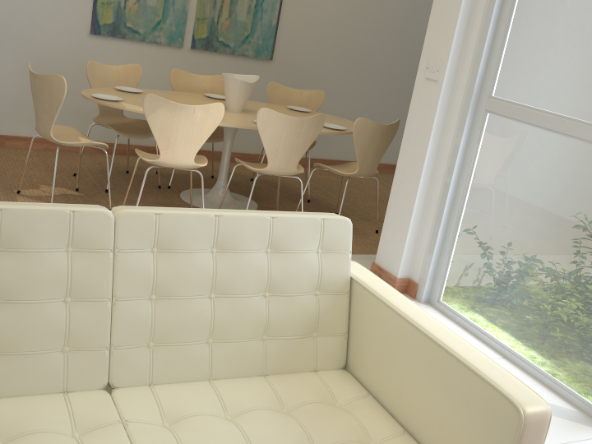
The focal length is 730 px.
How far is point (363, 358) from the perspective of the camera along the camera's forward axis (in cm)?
231

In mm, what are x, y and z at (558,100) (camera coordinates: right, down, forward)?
(1288, -595, 3577)

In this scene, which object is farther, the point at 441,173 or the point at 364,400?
the point at 441,173

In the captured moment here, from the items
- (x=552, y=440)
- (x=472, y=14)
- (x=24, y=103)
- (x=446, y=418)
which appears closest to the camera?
(x=446, y=418)

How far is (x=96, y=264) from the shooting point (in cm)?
198

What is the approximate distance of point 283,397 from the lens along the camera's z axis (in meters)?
2.17

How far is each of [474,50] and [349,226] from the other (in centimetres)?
207

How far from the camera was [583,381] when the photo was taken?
3.42 meters

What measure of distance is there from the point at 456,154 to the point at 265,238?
2.18 meters

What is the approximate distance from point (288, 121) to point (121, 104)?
1.13 metres

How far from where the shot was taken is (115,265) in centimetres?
201

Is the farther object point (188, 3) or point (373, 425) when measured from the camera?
point (188, 3)

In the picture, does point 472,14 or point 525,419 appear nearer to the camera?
point 525,419

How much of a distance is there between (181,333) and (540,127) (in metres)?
2.34

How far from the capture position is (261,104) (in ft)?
20.1

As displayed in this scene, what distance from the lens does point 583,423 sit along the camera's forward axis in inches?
130

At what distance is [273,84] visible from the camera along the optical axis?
631cm

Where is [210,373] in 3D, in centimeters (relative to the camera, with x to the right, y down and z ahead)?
(-25, 45, 216)

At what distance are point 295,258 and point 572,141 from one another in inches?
73.7

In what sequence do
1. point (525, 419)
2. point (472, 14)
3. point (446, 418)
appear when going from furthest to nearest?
point (472, 14) > point (446, 418) > point (525, 419)

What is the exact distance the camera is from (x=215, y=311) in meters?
2.16

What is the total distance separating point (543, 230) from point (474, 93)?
0.88m

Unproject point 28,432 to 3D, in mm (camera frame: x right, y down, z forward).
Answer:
(-654, 513, 1778)
